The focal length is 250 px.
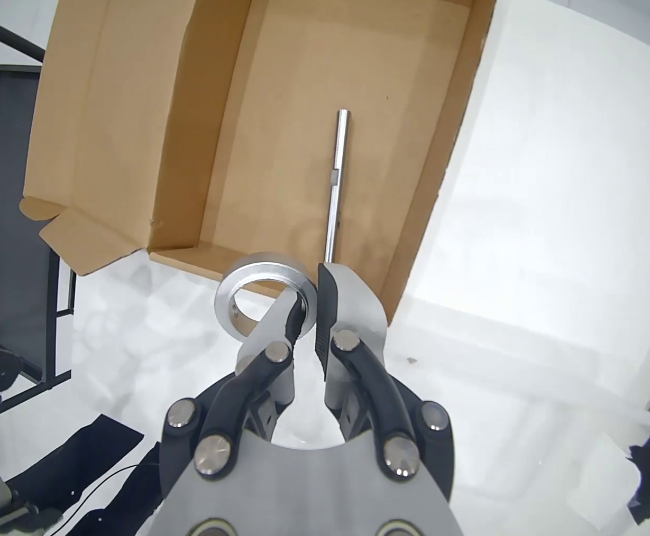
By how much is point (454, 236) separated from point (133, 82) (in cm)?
34.8

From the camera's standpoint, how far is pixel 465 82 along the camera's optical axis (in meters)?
0.185

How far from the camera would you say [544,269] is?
0.798 ft

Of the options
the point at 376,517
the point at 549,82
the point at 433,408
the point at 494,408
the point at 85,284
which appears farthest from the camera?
the point at 85,284

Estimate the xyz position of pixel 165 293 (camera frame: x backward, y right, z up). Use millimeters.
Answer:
(-297, -192, -31)

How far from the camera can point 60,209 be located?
28.8 centimetres

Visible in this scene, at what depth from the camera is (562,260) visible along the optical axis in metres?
0.240

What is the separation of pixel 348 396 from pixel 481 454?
301mm

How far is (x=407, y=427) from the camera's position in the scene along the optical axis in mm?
63

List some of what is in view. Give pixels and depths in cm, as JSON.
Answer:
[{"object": "cardboard box", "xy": [282, 97], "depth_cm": 24.9}, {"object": "rod", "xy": [335, 181], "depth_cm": 23.5}]

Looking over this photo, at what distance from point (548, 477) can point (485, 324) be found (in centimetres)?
19.5

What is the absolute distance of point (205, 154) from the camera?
0.240 m

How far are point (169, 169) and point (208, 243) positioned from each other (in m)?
0.085

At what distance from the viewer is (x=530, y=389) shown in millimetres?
259

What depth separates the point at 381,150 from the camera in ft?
0.793

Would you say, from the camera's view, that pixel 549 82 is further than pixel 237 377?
Yes

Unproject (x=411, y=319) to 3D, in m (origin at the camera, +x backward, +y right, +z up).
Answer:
(-0.266, 0.089, -0.055)

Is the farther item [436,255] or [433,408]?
[436,255]
